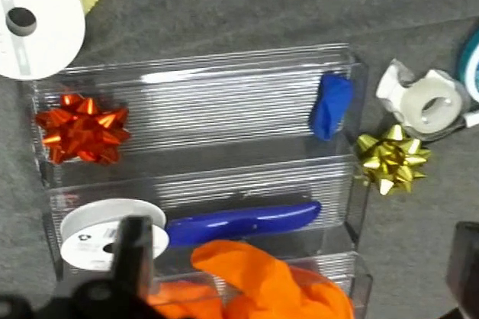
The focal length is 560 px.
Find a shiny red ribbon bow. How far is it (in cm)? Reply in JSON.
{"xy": [83, 128], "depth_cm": 41.3}
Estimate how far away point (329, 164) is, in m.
0.470
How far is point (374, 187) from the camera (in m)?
0.518
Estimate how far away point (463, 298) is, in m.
0.153
